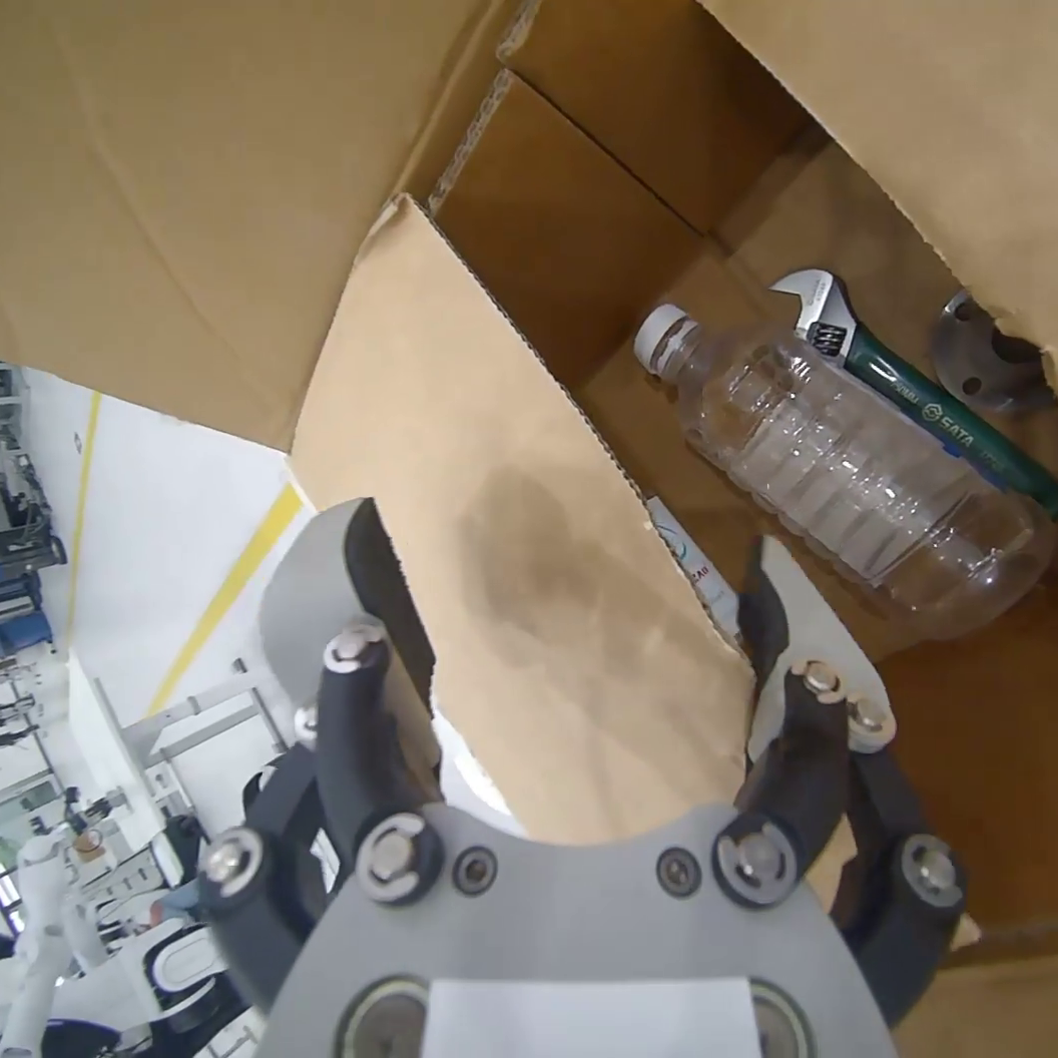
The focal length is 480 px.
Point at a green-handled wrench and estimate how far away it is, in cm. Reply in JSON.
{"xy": [828, 325], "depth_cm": 19.7}
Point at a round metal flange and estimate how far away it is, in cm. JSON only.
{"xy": [988, 369], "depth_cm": 17.0}
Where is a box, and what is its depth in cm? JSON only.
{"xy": [539, 442], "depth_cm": 12.5}
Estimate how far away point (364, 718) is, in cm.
7.4
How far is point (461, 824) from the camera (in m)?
0.062
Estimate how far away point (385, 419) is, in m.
0.160
